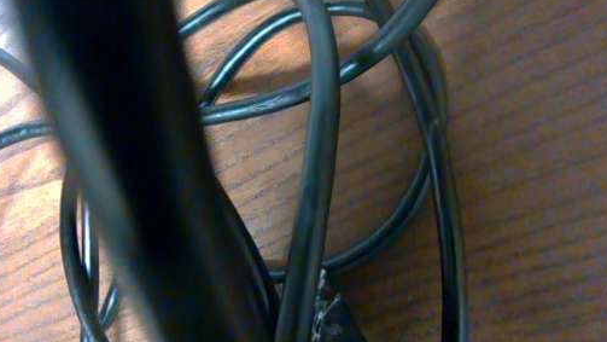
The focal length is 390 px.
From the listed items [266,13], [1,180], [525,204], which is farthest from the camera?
[1,180]

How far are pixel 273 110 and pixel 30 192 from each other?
102mm

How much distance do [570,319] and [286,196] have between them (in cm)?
6.5

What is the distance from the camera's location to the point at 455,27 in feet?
0.290

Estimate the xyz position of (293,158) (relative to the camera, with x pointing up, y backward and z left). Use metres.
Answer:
(0.003, -0.101, 0.003)

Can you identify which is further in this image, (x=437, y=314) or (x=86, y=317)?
(x=86, y=317)

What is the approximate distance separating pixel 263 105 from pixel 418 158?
0.040 metres

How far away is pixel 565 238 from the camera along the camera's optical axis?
79 millimetres

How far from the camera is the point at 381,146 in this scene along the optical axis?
9.3 cm

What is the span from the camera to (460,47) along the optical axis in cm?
8.8

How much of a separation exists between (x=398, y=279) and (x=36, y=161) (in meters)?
0.132

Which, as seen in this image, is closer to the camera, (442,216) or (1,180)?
(442,216)

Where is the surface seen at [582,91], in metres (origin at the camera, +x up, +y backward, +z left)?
(0.016, -0.079, -0.055)

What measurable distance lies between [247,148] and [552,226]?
7.2cm

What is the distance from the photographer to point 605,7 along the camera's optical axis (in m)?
0.079

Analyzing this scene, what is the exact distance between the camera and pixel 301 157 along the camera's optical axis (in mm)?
101

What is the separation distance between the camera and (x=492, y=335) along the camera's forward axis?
8.3cm

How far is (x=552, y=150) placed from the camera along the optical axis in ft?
0.265

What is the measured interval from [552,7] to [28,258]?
0.174 m

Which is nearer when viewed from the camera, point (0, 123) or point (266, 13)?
point (266, 13)

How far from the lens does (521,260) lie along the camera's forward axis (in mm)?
82

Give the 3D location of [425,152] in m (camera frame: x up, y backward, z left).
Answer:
(0.004, -0.087, -0.027)

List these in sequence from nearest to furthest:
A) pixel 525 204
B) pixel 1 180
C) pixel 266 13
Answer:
1. pixel 525 204
2. pixel 266 13
3. pixel 1 180
